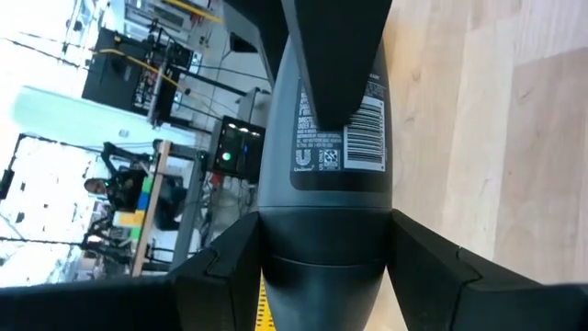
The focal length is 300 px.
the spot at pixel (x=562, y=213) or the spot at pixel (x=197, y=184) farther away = spot at pixel (x=197, y=184)
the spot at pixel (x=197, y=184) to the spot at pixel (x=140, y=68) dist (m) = 1.08
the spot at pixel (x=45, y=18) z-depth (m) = 3.67
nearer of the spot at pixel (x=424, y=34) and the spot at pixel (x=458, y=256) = spot at pixel (x=458, y=256)
